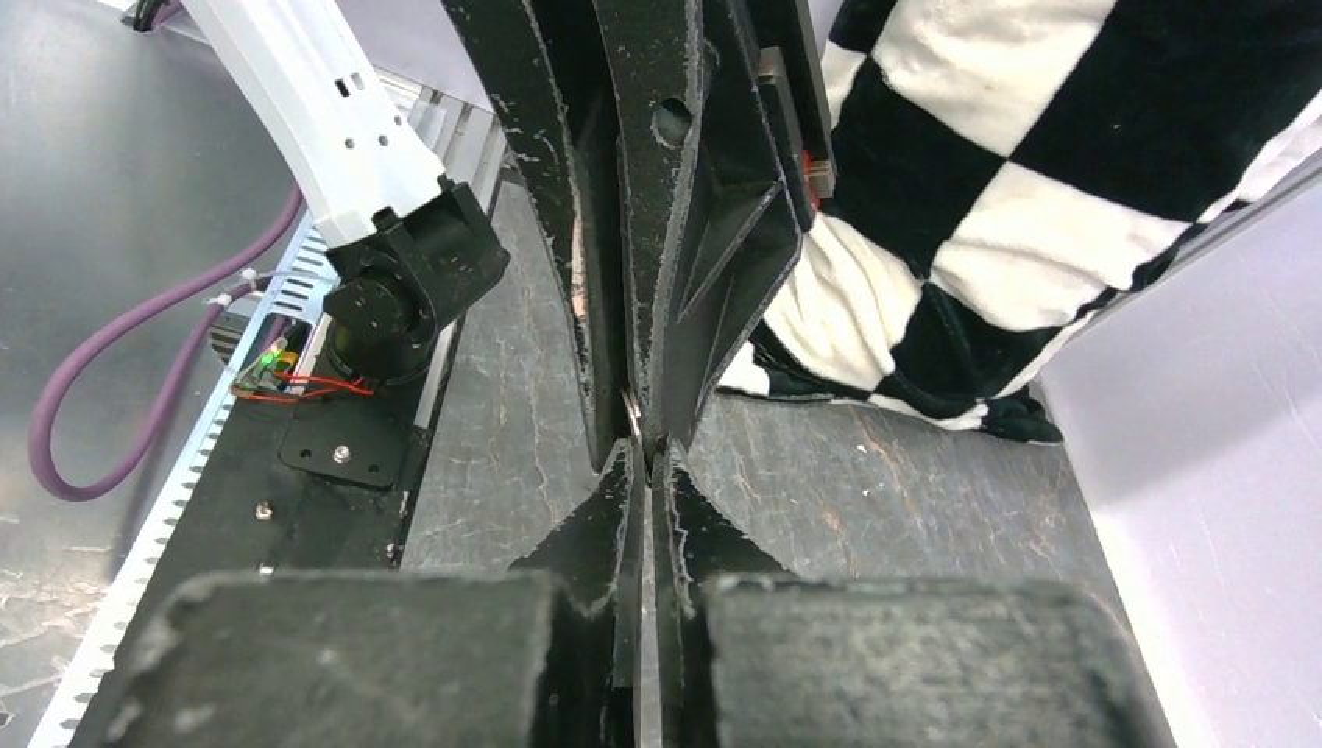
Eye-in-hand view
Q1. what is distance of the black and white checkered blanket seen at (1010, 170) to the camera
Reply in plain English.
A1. The camera sees the black and white checkered blanket seen at (1010, 170) at a depth of 45.9 cm.

